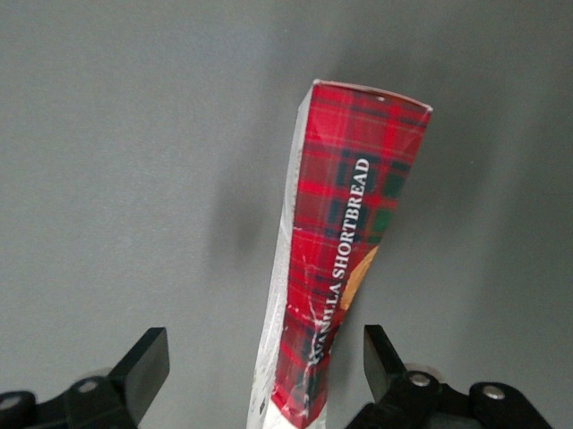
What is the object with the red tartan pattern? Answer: It is a box of vanilla shortbread.
Can you tell how far the surface at (24, 399) is from the camera in cm? Digits only. Answer: 10
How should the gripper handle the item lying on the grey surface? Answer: Grip it gently across its narrow width so the packaging and anything inside aren't crushed.
From where this photo was taken, how far away is the surface at (244, 227) in cm? Digits only. Answer: 22
Say whether the spot at (117, 161) sits closer to the lens than the box at (345, 259) does. (yes/no) Answer: no
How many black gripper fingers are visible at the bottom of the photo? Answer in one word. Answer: Two
What's the as-the-crow-flies distance from the spot at (117, 161) to the box at (345, 259) in cm? Digits only. Answer: 16
